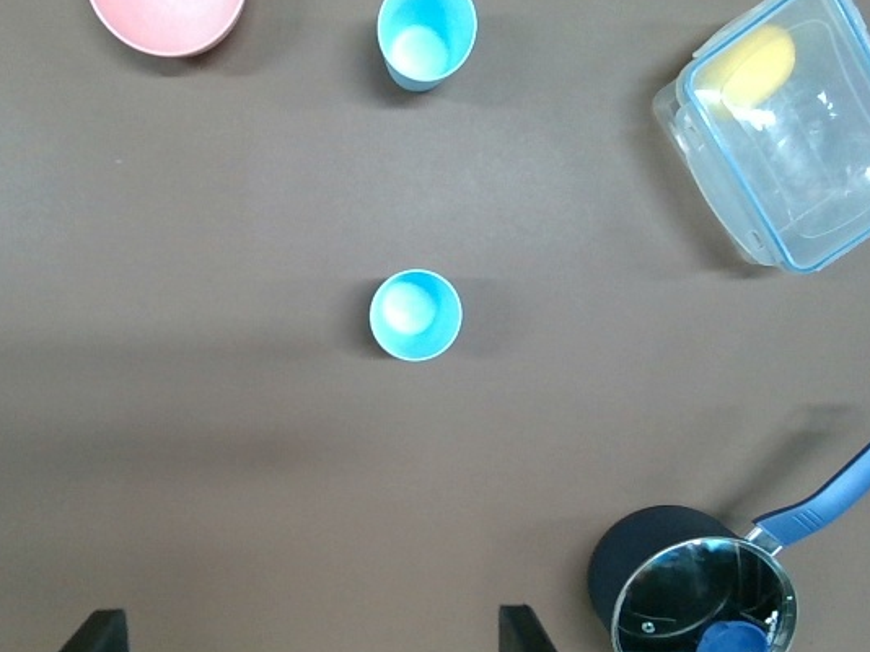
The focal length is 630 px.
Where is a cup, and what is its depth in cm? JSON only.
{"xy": [427, 28], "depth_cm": 54.4}
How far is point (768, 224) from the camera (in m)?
0.521
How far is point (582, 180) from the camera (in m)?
0.580
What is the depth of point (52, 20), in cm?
55.7
